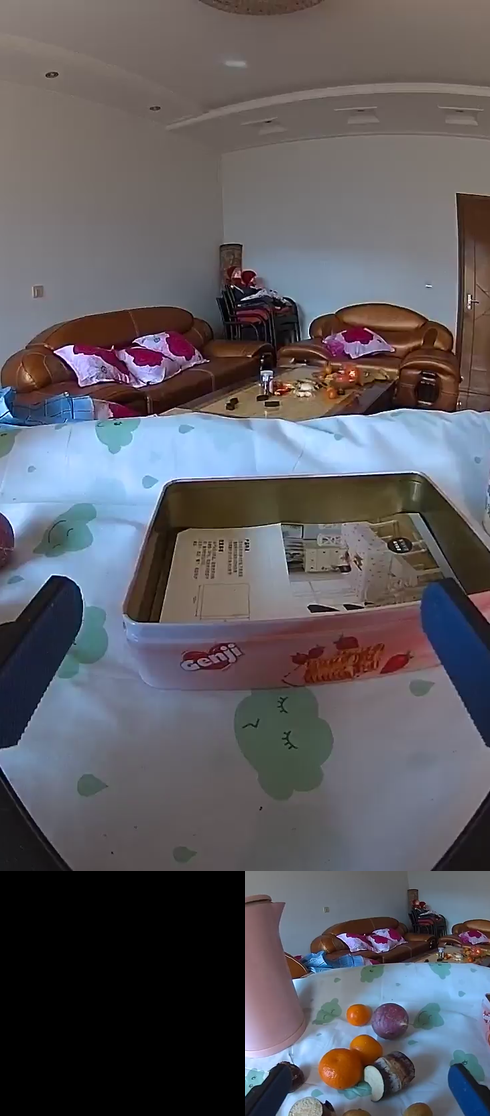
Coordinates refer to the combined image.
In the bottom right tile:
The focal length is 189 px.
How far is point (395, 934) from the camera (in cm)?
298.3
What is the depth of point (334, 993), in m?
0.35
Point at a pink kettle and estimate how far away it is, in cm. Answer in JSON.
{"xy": [248, 979], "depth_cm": 21.7}
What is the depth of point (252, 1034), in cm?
23.9
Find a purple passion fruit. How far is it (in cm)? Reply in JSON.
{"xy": [390, 1021], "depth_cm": 24.4}
